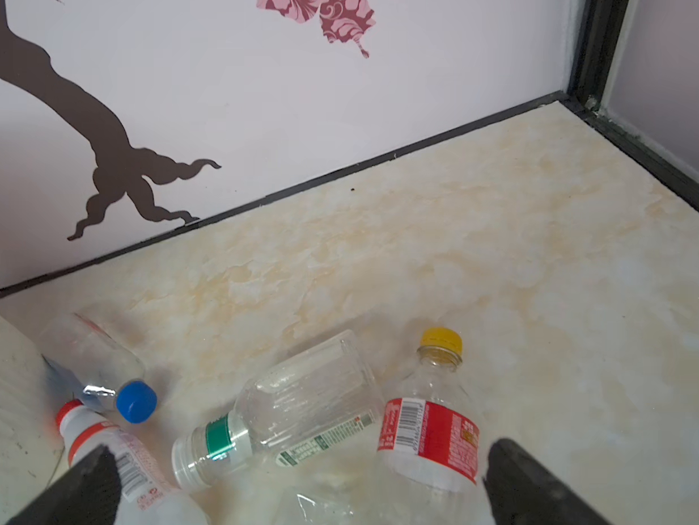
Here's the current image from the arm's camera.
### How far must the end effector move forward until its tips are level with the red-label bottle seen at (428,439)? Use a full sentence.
Moving straight along its axis, the tool tip reaches the level of the red-label bottle seen at (428,439) after 91 mm.

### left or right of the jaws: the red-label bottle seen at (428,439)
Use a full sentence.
With respect to the fingers, the red-label bottle seen at (428,439) is located on the right.

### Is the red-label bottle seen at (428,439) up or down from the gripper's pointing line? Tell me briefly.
Shift down.

